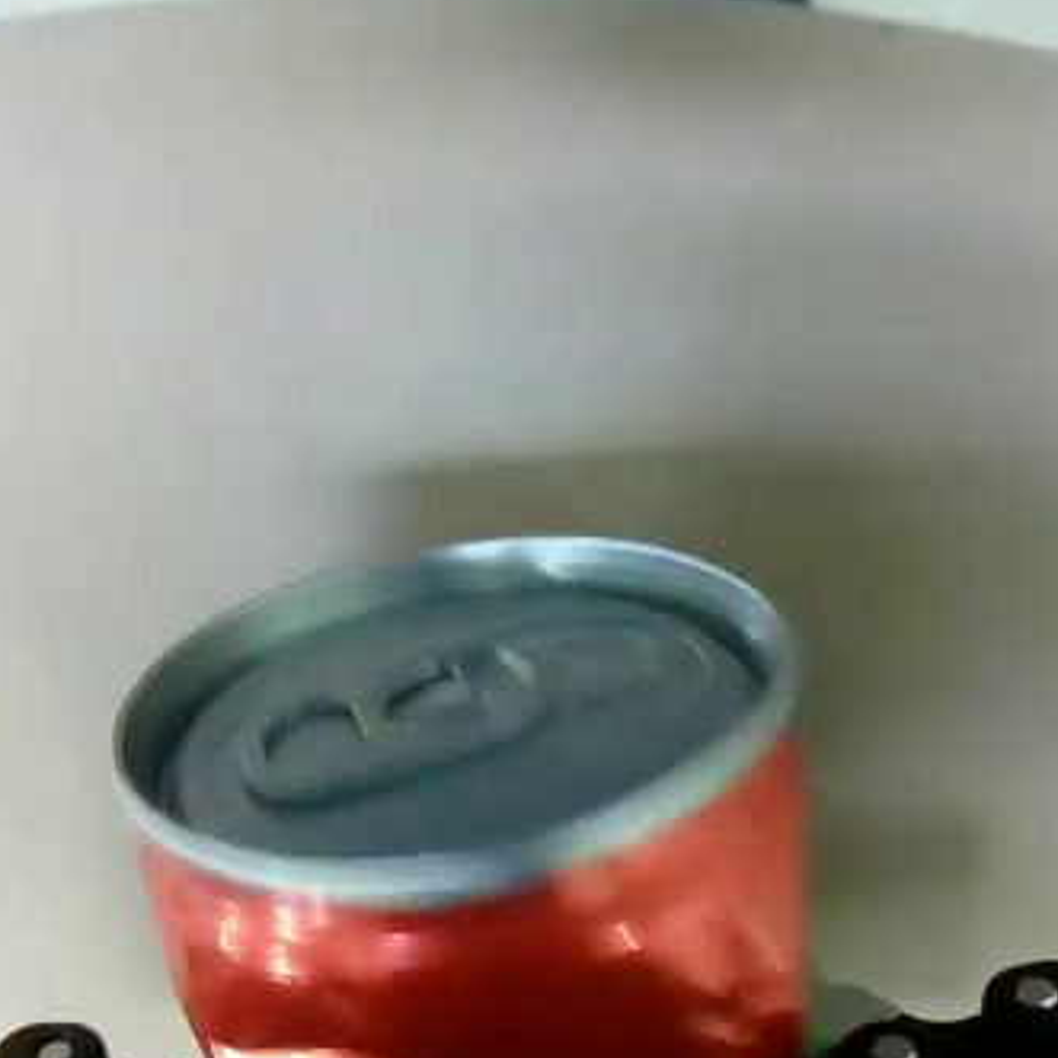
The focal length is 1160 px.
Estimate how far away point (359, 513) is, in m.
0.122
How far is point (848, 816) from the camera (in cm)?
12.9
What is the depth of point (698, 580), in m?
0.112
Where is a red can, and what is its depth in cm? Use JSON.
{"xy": [468, 800], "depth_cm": 9.4}
